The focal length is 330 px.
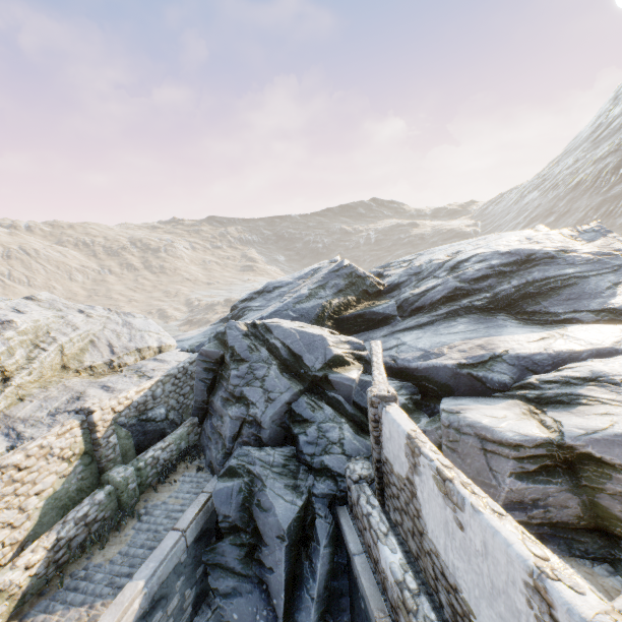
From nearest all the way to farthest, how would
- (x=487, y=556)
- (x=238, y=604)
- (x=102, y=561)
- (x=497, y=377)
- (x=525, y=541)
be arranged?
(x=525, y=541), (x=487, y=556), (x=102, y=561), (x=238, y=604), (x=497, y=377)

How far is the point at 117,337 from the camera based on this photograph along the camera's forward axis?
18052mm

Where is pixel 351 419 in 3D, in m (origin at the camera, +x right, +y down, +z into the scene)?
(1.35, 3.65, 10.90)

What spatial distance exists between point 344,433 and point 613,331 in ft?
33.0

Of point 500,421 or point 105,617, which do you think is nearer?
point 105,617

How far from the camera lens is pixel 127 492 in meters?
9.74

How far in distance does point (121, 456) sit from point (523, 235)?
74.5ft

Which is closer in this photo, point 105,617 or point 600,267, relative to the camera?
point 105,617

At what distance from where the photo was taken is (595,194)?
251 feet

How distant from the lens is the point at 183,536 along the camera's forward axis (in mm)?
8590

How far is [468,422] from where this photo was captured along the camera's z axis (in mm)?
8884

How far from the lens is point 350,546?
7784 millimetres

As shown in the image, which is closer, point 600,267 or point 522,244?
point 600,267

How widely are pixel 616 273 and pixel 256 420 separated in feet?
55.2

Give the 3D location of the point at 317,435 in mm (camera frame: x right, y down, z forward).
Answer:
(204, 3916, 10148)

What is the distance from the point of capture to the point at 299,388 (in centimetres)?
1114

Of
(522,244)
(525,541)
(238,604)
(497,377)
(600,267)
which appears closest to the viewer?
(525,541)

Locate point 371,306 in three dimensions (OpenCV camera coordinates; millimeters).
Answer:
(3286, -221, 17739)

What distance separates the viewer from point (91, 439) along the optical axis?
9777 mm

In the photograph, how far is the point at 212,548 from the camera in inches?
361

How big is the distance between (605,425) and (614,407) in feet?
2.96

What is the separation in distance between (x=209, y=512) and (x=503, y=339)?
38.6 feet

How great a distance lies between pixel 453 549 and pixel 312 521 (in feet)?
15.2
